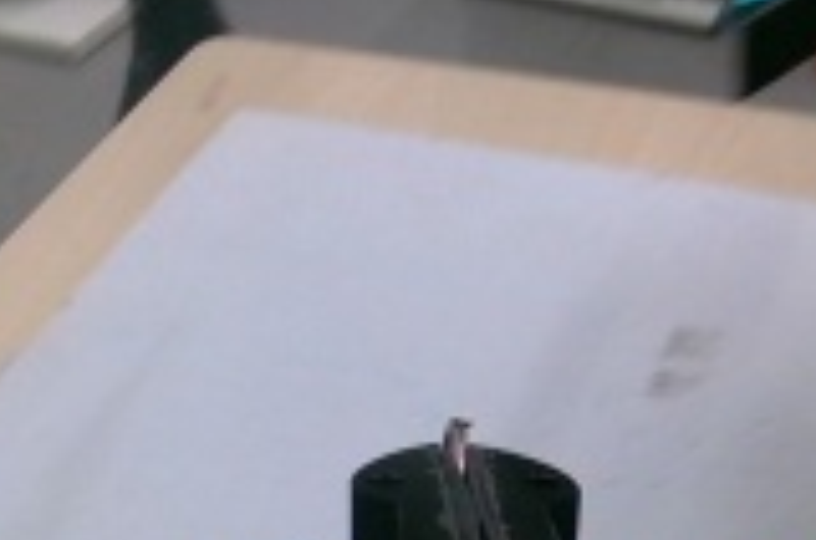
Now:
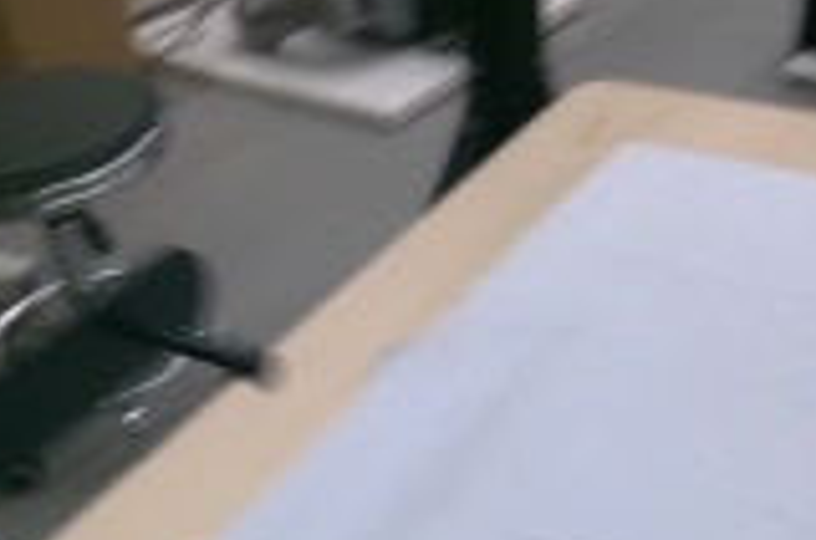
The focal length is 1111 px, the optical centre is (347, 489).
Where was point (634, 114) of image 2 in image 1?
[255, 74]
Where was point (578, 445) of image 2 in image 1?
[185, 452]
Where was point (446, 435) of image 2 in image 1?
[52, 456]
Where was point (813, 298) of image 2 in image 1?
[412, 268]
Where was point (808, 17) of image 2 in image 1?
out of view
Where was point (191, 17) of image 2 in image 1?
out of view
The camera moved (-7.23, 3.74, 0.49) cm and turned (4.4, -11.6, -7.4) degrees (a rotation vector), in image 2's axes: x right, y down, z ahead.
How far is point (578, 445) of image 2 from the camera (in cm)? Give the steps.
Same point in image 1: (185, 452)
Lens distortion: small
Corrected for the turn = (185, 452) rotated by (-4.4, 11.6, 7.4) degrees = (411, 531)
Shift in x = 411 - 578 = -167 px
Pixels from centre = 411 - 347 = 64 px
Depth = (focal length * move right - pixels from centre * move ahead) / shift = (1111 * (-7.23) - 64 * 0.49) / (-167) = (-8032.53 - 31.36) / (-167) = -8063.89 / (-167) = 48.3 cm
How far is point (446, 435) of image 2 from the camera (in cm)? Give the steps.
Same point in image 1: (52, 456)
Lens distortion: small
Corrected for the turn = (52, 456) rotated by (-4.4, 11.6, 7.4) degrees = (284, 519)
Shift in x = 284 - 446 = -162 px
Pixels from centre = 284 - 347 = -63 px
Depth = (focal length * move right - pixels from centre * move ahead) / shift = (1111 * (-7.23) - (-63) * 0.49) / (-162) = (-8032.53 - (-30.87)) / (-162) = -8001.66 / (-162) = 49.4 cm
